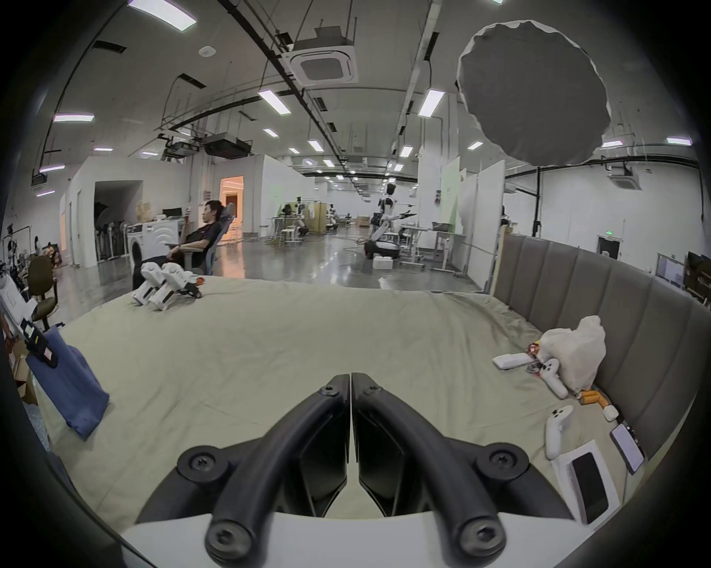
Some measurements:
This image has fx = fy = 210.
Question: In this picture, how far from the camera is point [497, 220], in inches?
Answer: About 85.4 inches.

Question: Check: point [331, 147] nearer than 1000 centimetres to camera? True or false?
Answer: true

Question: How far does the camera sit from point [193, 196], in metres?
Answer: 5.459 metres, roughly.

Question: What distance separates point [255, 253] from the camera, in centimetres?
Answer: Its depth is about 453.9 centimetres.

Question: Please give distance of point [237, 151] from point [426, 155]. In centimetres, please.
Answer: 602.3 centimetres

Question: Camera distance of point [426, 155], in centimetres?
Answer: It's about 504.9 centimetres away.

